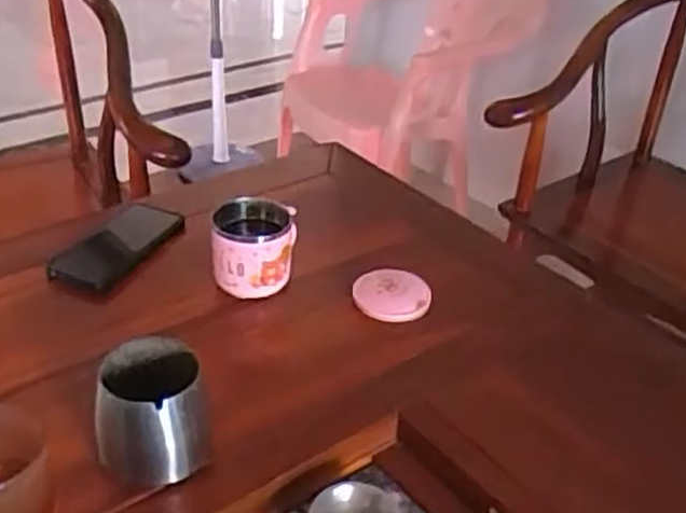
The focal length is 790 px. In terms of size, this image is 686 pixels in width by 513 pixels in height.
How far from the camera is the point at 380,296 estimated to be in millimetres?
792

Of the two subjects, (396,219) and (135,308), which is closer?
(135,308)

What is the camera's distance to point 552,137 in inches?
79.89

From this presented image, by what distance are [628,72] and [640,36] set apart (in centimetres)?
11.8

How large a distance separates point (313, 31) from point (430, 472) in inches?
64.84

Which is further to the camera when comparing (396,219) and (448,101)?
(448,101)

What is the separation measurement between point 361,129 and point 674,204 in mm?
673

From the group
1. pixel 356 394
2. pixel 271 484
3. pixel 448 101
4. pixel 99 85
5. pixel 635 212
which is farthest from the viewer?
pixel 99 85

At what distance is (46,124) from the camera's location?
8.281 ft

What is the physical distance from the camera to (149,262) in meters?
0.863

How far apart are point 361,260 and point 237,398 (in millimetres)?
241

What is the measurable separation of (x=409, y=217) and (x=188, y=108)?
6.692ft

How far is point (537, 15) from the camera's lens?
1.788 m

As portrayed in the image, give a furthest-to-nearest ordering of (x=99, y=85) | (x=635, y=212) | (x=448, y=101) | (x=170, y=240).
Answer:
1. (x=99, y=85)
2. (x=448, y=101)
3. (x=635, y=212)
4. (x=170, y=240)

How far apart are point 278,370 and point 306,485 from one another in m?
0.124

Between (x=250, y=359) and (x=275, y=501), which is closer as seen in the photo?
(x=275, y=501)

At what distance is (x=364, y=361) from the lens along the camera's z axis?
735mm

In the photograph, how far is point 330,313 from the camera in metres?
0.798

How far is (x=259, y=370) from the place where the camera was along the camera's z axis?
28.71 inches

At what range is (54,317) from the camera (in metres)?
0.782

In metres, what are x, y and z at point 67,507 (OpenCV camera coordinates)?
(-0.207, 0.188, 0.582)

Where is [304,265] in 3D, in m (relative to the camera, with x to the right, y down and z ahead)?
(-0.043, 0.010, 0.871)

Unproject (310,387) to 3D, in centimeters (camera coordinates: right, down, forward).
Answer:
(-2.9, 11.6, 69.5)
